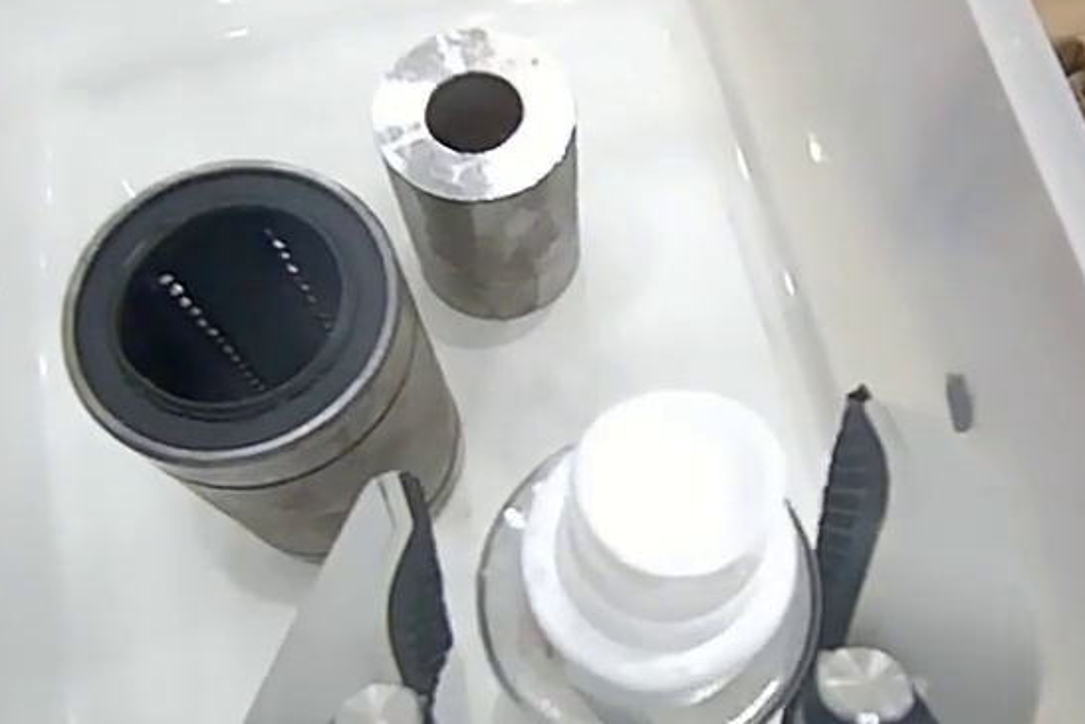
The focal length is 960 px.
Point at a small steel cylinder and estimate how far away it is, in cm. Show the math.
Location: (475, 114)
Edge pixels: (445, 31), (537, 308)
Size in the image = √((537 - 445)² + (308 - 31)²) = 292 px
Physical size ≈ 5.9 cm
Depth = focal length × physical size / size in the image = 960 × 5.9 / 292 = 19.4 cm
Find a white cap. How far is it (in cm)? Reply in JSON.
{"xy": [659, 550], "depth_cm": 9.0}
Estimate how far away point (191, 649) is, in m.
0.197
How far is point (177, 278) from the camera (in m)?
0.155
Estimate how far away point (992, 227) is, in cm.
13.8
